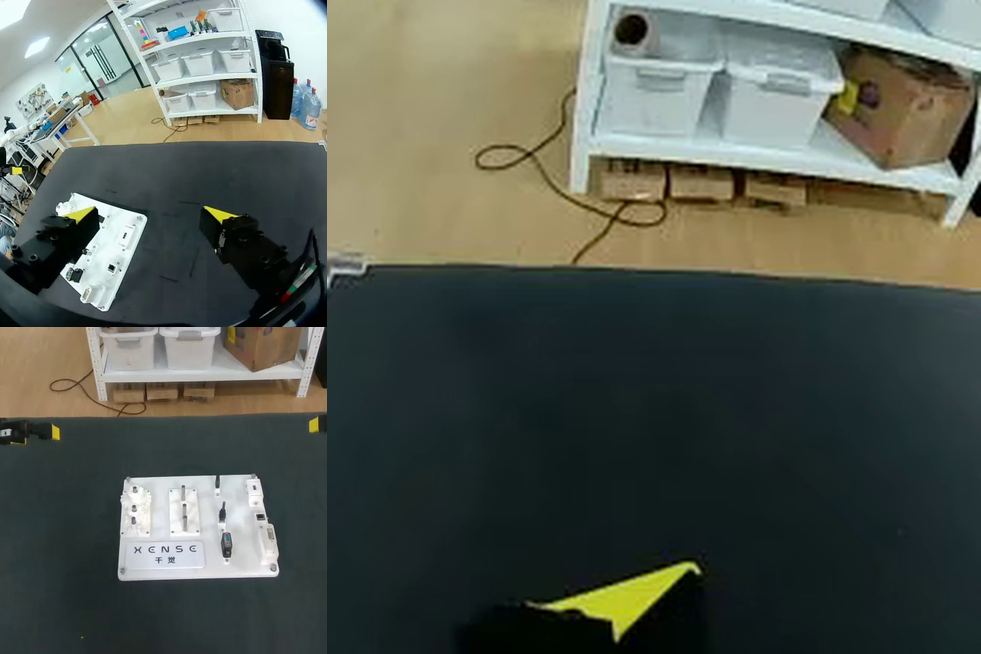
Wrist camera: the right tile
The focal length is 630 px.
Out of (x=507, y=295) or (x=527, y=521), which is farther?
(x=507, y=295)

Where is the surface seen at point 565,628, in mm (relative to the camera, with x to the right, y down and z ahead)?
(-16, 41, 82)

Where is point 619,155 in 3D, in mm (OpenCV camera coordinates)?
(-104, -410, 1520)

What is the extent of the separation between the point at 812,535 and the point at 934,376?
14.1 centimetres

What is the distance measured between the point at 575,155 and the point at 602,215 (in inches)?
6.41

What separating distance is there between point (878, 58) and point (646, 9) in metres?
0.65

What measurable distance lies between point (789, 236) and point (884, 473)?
4.262ft

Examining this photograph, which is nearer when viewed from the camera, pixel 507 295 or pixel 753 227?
pixel 507 295

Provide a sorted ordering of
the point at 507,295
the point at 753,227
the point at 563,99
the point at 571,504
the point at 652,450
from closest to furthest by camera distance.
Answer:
the point at 571,504 < the point at 652,450 < the point at 507,295 < the point at 753,227 < the point at 563,99

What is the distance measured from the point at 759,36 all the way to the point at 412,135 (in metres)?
0.99

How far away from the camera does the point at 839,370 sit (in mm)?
346

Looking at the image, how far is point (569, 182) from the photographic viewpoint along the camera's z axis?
1.57 m

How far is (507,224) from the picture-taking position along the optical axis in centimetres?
144.3

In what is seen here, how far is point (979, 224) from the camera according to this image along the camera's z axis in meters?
1.72

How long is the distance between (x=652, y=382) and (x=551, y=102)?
5.541 feet

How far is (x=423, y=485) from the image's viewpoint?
271mm

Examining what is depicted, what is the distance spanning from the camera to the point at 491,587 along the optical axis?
9.62 inches

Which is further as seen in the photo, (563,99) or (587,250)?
(563,99)

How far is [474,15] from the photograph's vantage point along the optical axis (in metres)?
2.22

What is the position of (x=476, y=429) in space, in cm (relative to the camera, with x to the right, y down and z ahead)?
(-8.9, 4.6, 29.5)

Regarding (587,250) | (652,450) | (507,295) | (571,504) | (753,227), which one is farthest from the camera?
(753,227)

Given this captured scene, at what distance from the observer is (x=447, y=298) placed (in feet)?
1.14

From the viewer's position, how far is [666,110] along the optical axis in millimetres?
1473
